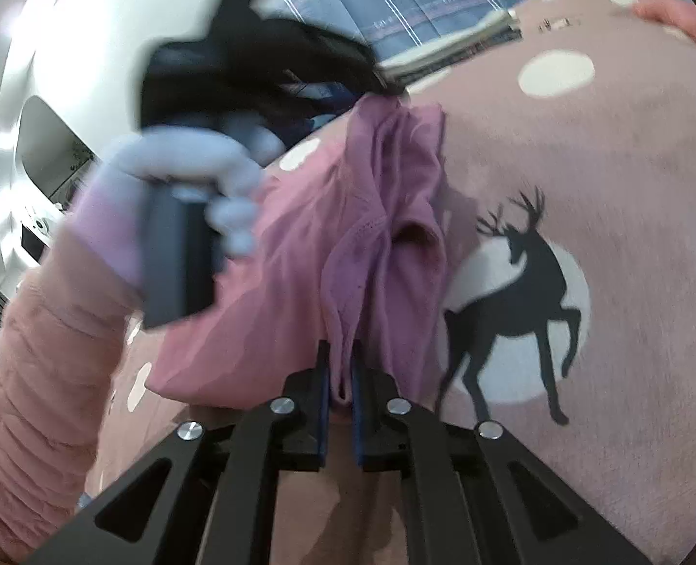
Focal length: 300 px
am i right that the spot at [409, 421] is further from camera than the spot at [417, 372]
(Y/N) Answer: N
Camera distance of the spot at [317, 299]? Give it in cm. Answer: 13.5 centimeters
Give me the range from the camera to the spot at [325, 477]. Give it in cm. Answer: 10.6 centimeters
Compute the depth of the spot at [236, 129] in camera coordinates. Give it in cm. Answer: 12.9 centimeters
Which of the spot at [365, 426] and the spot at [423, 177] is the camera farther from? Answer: the spot at [423, 177]
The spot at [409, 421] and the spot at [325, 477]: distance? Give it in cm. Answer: 6.0 centimeters
